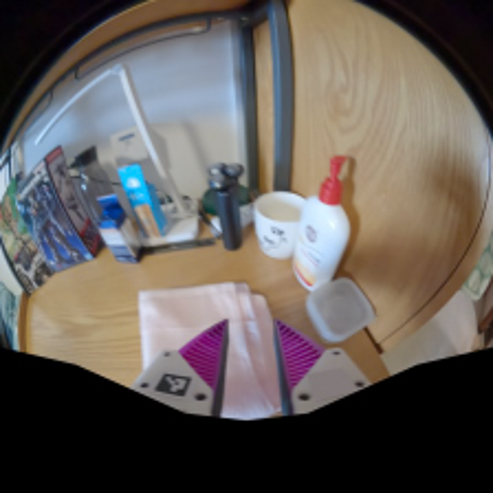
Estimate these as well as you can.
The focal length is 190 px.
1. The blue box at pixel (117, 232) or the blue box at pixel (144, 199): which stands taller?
It's the blue box at pixel (144, 199).
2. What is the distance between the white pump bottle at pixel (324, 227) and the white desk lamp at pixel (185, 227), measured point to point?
Around 29.0 cm.
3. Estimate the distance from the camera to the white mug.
Close to 33.5 cm.
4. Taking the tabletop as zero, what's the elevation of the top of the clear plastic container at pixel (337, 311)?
Its top is 4.5 cm up.
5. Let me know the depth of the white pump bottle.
Around 20.7 cm.
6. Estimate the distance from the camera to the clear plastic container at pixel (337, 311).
Approximately 22.8 cm.
